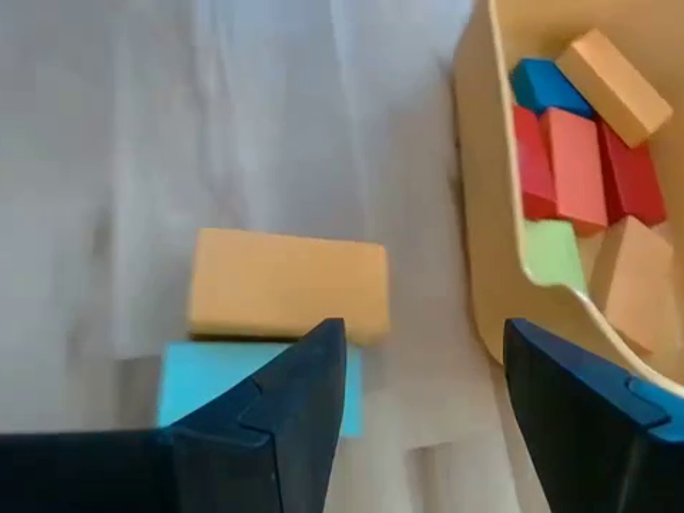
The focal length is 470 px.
1. To move the orange block located at (569, 130) toward the frame edge it is already nearest, should the wrist yaw right or left?
left
2. As the camera sees it, on which side, left or right, is the tan block located at (278, 282) free to be touched without a sideways swipe also catching the orange block located at (569, 130)?
left
